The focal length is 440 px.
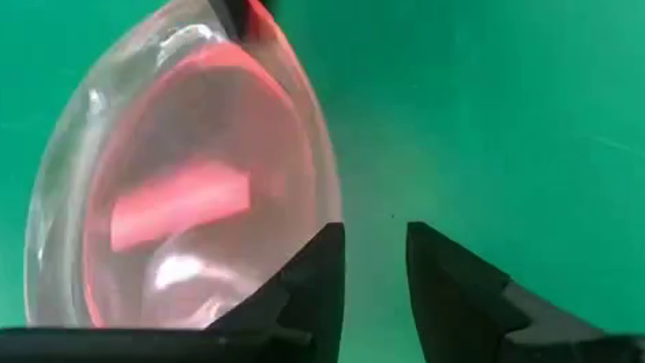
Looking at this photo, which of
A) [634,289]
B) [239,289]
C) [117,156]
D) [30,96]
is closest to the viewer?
[634,289]

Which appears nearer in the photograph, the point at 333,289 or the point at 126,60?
the point at 333,289

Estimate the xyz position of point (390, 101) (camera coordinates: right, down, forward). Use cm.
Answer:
(2.8, -3.3, 18.2)

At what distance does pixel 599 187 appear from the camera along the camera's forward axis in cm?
15.3

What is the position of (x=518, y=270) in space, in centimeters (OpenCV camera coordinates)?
(7.0, 3.2, 15.6)

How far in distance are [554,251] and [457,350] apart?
0.100m

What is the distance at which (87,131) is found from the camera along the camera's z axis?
0.230 m

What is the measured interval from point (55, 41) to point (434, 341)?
0.869ft

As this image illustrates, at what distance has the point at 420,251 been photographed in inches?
3.65

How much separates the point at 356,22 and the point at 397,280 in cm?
11.1

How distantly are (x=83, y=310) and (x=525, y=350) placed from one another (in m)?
0.215

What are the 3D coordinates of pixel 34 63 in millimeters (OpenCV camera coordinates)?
(-166, -68, 253)

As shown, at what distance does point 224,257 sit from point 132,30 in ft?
0.436

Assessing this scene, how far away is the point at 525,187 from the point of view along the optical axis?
0.160m

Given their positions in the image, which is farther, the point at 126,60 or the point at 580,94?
the point at 126,60

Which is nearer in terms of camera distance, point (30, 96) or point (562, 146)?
point (562, 146)

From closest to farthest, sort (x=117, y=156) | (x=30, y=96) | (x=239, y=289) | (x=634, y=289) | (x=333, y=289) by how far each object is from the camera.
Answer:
(x=333, y=289) → (x=634, y=289) → (x=239, y=289) → (x=117, y=156) → (x=30, y=96)

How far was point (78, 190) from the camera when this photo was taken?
0.226 meters

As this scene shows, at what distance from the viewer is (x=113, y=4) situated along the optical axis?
0.241 meters

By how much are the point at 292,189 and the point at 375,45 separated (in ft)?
0.234

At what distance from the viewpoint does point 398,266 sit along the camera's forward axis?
17.0 cm

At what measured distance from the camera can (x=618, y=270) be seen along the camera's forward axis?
0.147m

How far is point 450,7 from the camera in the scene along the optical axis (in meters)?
0.180
